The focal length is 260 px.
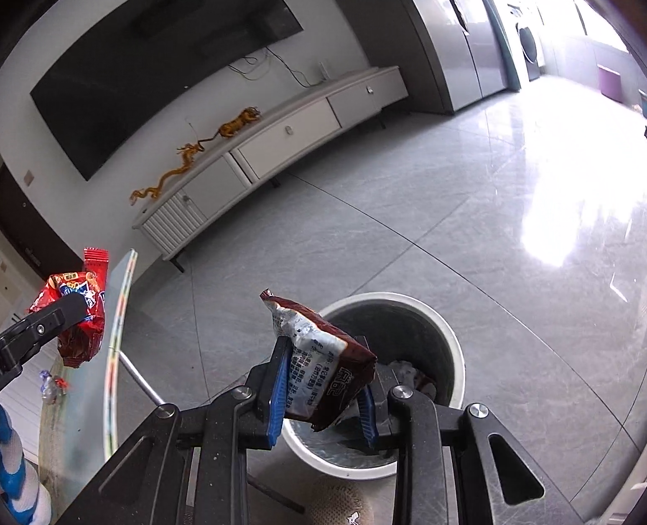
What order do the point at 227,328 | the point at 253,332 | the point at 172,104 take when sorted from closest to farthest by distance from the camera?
the point at 253,332
the point at 227,328
the point at 172,104

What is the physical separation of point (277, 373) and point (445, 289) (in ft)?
2.048

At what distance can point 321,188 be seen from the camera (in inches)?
49.15

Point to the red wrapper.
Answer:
(95, 325)

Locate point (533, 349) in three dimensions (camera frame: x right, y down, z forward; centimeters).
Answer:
(47.2, 18.5, 40.6)

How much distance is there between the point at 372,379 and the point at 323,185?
1.257m

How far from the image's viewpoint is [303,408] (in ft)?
0.315

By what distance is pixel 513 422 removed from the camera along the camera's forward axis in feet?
1.093

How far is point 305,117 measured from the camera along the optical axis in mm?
1253

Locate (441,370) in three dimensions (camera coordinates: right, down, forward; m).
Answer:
(0.176, 0.158, 0.328)

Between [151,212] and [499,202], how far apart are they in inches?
60.48

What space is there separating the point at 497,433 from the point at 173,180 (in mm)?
1539

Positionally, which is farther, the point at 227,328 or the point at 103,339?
the point at 227,328

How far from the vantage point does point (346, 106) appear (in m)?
1.304

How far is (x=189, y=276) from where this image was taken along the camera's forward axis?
1.260 metres

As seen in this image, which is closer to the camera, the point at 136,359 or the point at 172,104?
the point at 136,359

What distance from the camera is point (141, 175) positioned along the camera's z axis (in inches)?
46.42

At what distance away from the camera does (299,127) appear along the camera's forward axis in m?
1.269
